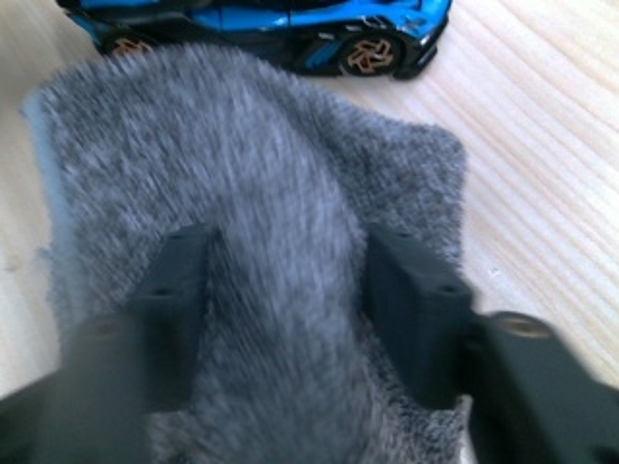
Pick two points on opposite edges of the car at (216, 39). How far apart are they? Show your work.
Real span ≈ 12.7 cm
Endpoints: (93, 39), (436, 39)
Span in the image = 436 − 93 = 343 px
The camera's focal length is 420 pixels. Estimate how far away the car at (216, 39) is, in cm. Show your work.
Depth = focal length × real span ÷ span in the image = 420 × 12.7 ÷ 343 = 15.6 cm
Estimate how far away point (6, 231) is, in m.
0.154
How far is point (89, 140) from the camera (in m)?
0.097
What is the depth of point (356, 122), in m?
0.094
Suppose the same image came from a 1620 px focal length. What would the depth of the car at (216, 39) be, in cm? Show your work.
Depth = focal length × real span ÷ span in the image = 1620 × 12.7 ÷ 343 = 60.0 cm
